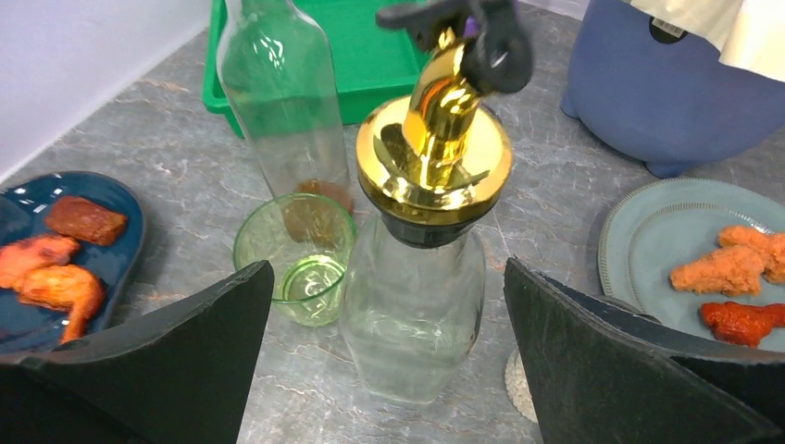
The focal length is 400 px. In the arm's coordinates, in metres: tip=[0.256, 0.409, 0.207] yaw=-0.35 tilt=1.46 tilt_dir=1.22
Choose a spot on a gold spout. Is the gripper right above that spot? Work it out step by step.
Gold spout: at (435, 176)
Going straight down, the gripper lands at: (386, 269)
Offset right in the image ~ 0.011 m
Offset up in the image ~ -0.014 m (as if seen from straight overhead; perspective puts the point's pixel above the landing spot)
Image right, in the arm's axes = (cos(yaw), sin(yaw)) = (cos(-0.35), sin(-0.35)) = (0.939, -0.343)
Image up, in the arm's axes = (-sin(yaw), cos(yaw)) = (0.343, 0.939)
Move = offset right * image right + offset up * image up = 0.011 * (0.939, -0.343) + (-0.014) * (0.343, 0.939) = (0.006, -0.017) m
New position = tip + move = (0.256, 0.409) + (0.006, -0.017) = (0.262, 0.392) m
Length of the move = sqrt(0.006**2 + (-0.017)**2) = 0.018 m
Lined up (within 0.02 m)? 0.018 < 0.02, so yes
